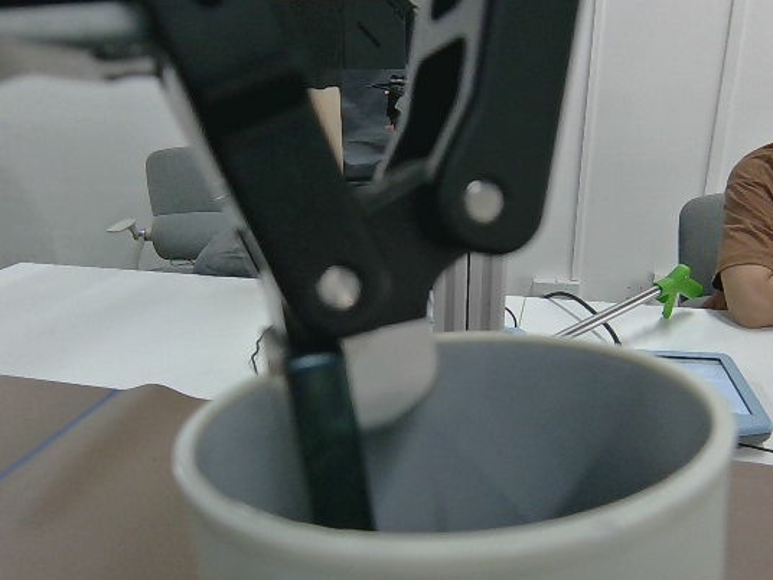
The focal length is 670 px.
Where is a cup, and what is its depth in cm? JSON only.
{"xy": [550, 494], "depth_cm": 14.1}
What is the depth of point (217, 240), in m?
1.529
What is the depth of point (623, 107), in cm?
226.5
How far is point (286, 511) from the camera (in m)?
0.127
